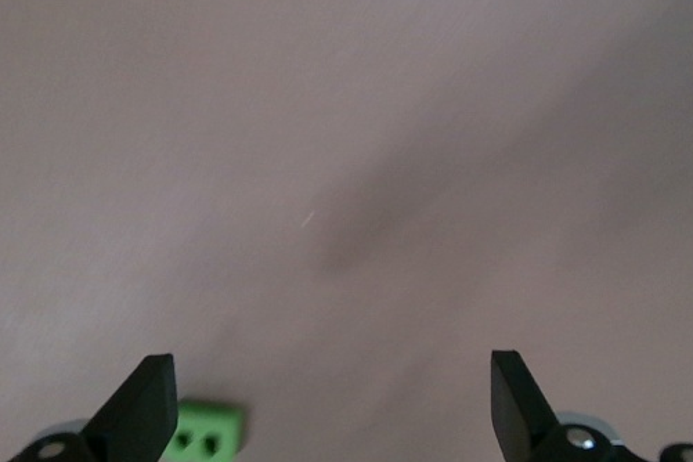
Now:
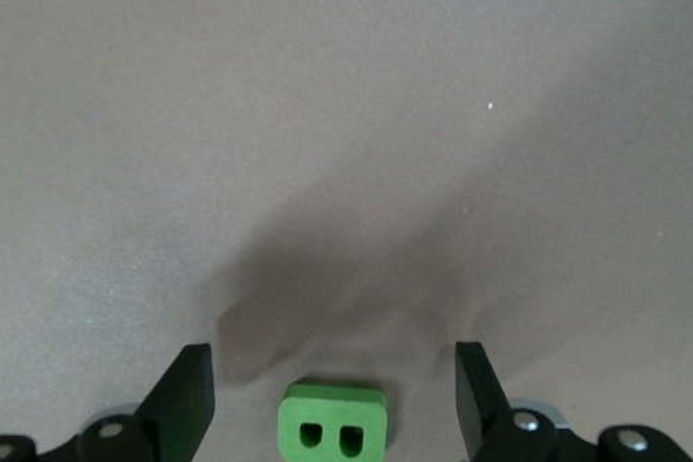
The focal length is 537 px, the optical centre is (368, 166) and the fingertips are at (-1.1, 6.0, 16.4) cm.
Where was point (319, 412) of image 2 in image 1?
[188, 425]
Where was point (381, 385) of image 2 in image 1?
[235, 405]
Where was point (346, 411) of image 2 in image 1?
[209, 424]
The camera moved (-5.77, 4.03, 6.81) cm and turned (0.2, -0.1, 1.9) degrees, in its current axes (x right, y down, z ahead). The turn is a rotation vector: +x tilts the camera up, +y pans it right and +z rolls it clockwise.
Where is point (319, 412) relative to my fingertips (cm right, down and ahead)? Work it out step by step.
Match in image 1: (188, 425)
Lens distortion: small
Without the rotation = (188, 425) rotated by (-0.2, 0.1, -1.9) degrees = (197, 433)
Disparity in x = 197 − 319 = -122 px
Pixels from centre = 197 − 368 = -171 px
Depth = (focal length × move right − pixels from centre × move ahead) / disparity = (537 × (-5.77) − (-171) × 6.81) / (-122) = (-3098.49 − (-1164.51)) / (-122) = -1933.98 / (-122) = 15.9 cm
Right of the camera = (x − centre x) × depth / focal length = (319 − 368) × 15.9 / 537 = -1.5 cm
Down from the camera = (y − centre y) × depth / focal length = (412 − 166) × 15.9 / 537 = 7.3 cm
From the fingertips = (right, down, depth) − fingertips = (-1.5, 7.3, 15.9) − (-1.1, 6.0, 16.4) = (-0.4, 1.3, -0.5) cm
Is that point where the fingertips would close? maybe
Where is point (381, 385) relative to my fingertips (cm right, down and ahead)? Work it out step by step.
Match in image 1: (235, 405)
Lens distortion: small
Without the rotation = (235, 405) rotated by (-0.2, 0.1, -1.9) degrees = (244, 411)
Disparity in x = 244 − 381 = -137 px
Pixels from centre = 244 − 368 = -124 px
Depth = (focal length × move right − pixels from centre × move ahead) / disparity = (537 × (-5.77) − (-124) × 6.81) / (-137) = (-3098.49 − (-844.44)) / (-137) = -2254.05 / (-137) = 16.5 cm
Right of the camera = (x − centre x) × depth / focal length = (381 − 368) × 16.5 / 537 = 0.4 cm
Down from the camera = (y − centre y) × depth / focal length = (385 − 166) × 16.5 / 537 = 6.7 cm
From the fingertips = (right, down, depth) − fingertips = (0.4, 6.7, 16.5) − (-1.1, 6.0, 16.4) = (1.5, 0.7, 0.1) cm
Is that point where the fingertips would close? yes
